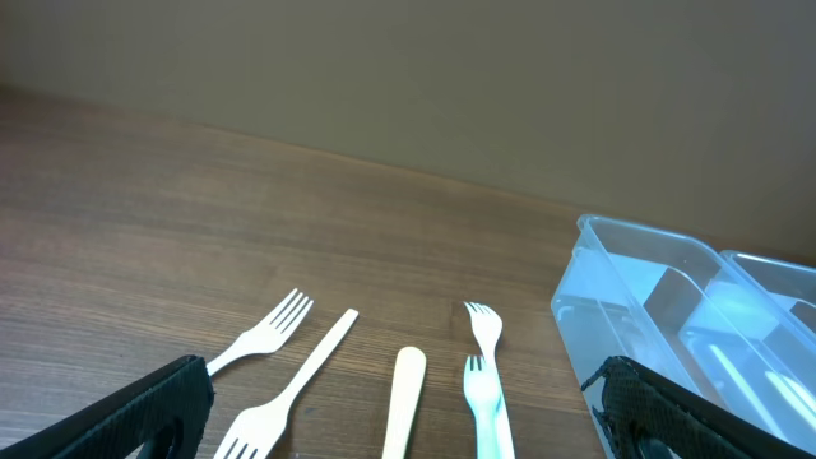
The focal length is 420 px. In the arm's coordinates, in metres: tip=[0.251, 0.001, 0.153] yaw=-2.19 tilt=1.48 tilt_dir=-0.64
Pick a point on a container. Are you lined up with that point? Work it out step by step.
Container: at (698, 333)
Where the gripper would land if it went straight down: below the image
Error right in the image ~ 0.314 m
Error up in the image ~ 0.216 m
Image right, in the arm's axes = (cos(yaw), sin(yaw)) = (cos(-2.19), sin(-2.19)) = (-0.580, -0.814)
Image up, in the arm's axes = (-sin(yaw), cos(yaw)) = (0.814, -0.580)
Move = error right * image right + error up * image up = 0.314 * (-0.580, -0.814) + 0.216 * (0.814, -0.580) = (-0.006, -0.381) m
Target = tip + move = (0.251, 0.001) + (-0.006, -0.381) = (0.245, -0.380) m
Distance to move = sqrt((-0.006)**2 + (-0.381)**2) = 0.381 m
Lined up (within 0.02 m)? 0.381 >= 0.02, so no
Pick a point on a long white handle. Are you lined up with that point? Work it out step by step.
Long white handle: at (329, 342)
Where the gripper would land if it went straight down: below the image
Error right in the image ~ -0.022 m
Error up in the image ~ 0.159 m
Image right, in the arm's axes = (cos(yaw), sin(yaw)) = (cos(-2.19), sin(-2.19)) = (-0.580, -0.814)
Image up, in the arm's axes = (-sin(yaw), cos(yaw)) = (0.814, -0.580)
Move = error right * image right + error up * image up = -0.022 * (-0.580, -0.814) + 0.159 * (0.814, -0.580) = (0.142, -0.074) m
Target = tip + move = (0.251, 0.001) + (0.142, -0.074) = (0.393, -0.073) m
Distance to move = sqrt(0.142**2 + (-0.074)**2) = 0.160 m
Lined up (within 0.02 m)? 0.160 >= 0.02, so no
